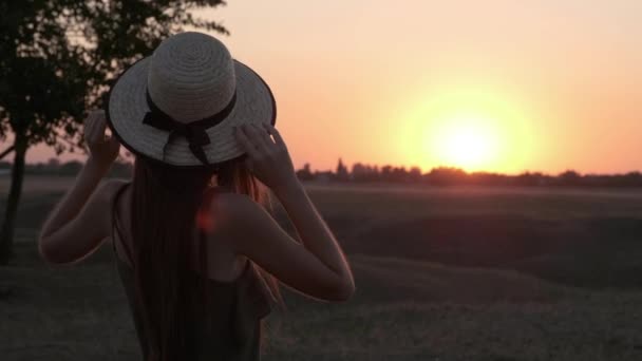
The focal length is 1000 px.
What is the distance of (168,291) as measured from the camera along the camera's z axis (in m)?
2.60

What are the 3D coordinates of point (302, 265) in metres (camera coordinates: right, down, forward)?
(-0.05, 0.21, 2.51)

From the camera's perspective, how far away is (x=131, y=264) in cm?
273

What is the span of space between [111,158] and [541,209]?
43653 mm

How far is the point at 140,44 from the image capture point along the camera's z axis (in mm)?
21859

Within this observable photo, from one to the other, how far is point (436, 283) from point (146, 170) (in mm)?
20908

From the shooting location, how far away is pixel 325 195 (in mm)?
60531

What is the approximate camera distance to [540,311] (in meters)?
15.0

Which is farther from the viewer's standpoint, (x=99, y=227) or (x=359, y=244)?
(x=359, y=244)

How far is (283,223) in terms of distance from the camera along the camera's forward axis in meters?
36.2

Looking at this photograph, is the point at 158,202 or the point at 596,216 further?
the point at 596,216

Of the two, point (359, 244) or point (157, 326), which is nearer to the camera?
point (157, 326)

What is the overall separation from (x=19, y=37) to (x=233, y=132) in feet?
61.3

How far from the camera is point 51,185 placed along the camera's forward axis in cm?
7456

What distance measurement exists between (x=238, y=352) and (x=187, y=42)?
831 millimetres

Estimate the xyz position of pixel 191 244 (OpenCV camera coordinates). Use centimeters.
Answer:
(-33, 16, 255)

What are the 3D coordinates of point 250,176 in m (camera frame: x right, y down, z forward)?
(-0.19, -0.01, 2.70)

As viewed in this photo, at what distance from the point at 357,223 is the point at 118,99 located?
36.6m

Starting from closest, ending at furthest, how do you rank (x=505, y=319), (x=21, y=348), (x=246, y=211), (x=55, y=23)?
(x=246, y=211) < (x=21, y=348) < (x=505, y=319) < (x=55, y=23)

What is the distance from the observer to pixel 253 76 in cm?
273

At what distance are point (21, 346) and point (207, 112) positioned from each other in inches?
360

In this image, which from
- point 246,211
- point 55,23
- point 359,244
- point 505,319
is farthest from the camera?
point 359,244

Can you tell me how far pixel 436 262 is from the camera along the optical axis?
31.4 m
